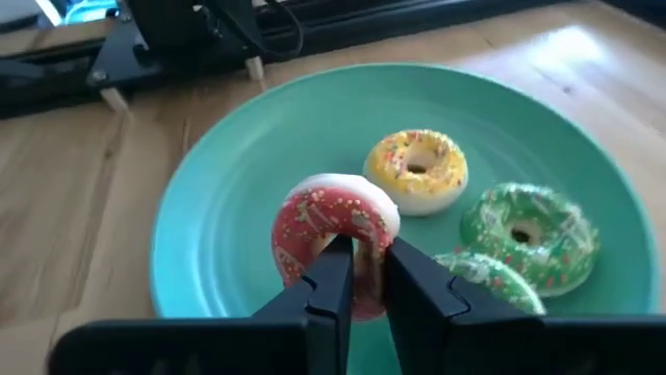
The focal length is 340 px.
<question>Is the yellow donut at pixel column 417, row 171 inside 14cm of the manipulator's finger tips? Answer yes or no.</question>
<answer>yes</answer>
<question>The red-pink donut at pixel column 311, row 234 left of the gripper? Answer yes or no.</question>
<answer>yes</answer>
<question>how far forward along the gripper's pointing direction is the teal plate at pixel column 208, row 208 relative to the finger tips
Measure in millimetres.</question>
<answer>52mm</answer>
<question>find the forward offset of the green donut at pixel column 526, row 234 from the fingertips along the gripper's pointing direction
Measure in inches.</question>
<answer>1.0in</answer>
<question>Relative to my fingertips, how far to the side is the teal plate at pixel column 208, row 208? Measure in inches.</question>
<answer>2.9in left</answer>
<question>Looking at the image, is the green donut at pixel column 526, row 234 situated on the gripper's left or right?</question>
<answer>right</answer>
